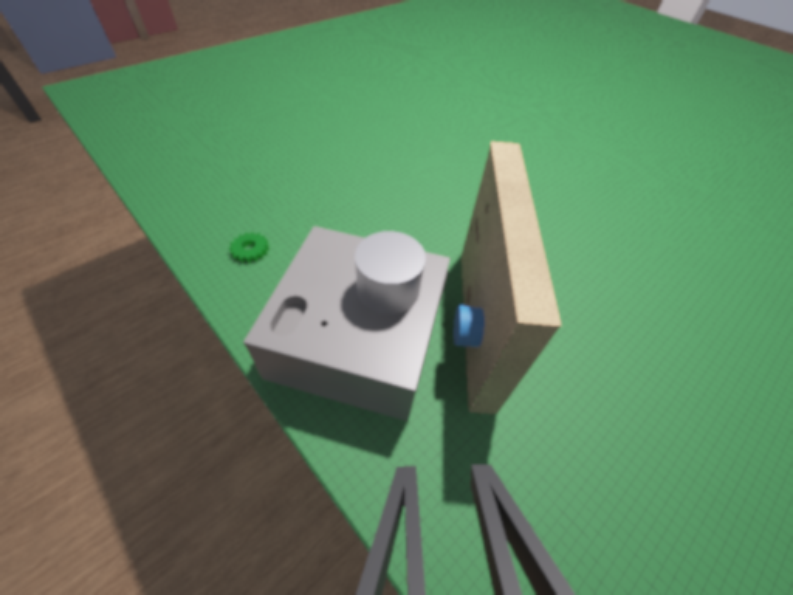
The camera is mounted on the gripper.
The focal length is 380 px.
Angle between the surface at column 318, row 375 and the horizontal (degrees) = 90
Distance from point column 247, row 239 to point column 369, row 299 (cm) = 21
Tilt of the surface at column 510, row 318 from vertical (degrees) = 1
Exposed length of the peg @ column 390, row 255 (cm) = 4
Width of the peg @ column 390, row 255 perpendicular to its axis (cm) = 5
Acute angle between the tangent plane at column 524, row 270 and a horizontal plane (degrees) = 0
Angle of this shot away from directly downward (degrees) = 37
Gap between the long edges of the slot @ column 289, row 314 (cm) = 2
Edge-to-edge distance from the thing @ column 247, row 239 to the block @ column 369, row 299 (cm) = 7
